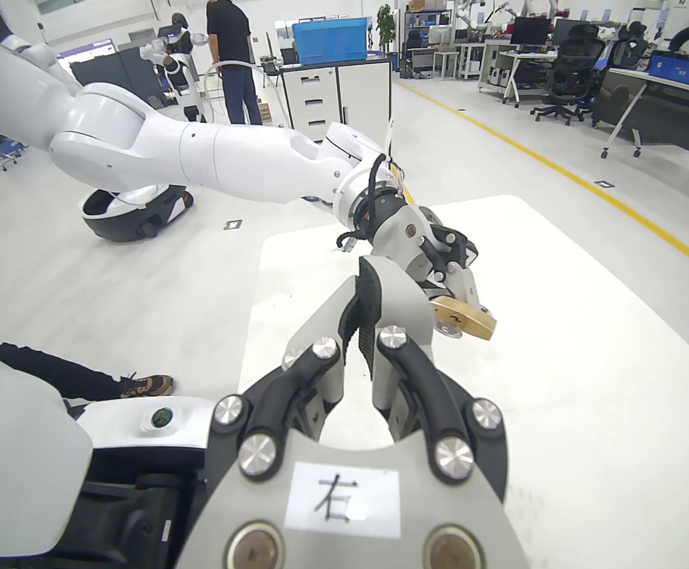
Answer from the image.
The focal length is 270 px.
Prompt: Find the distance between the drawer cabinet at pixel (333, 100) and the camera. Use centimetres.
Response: 177.0 centimetres.

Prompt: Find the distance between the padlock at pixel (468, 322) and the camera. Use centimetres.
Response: 19.0 centimetres.

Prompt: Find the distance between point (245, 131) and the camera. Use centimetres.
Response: 29.2 centimetres.

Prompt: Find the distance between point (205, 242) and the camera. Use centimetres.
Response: 202.6 centimetres.

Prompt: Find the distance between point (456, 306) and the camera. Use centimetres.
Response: 19.4 centimetres.

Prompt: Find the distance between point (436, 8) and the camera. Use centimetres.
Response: 447.8 centimetres.

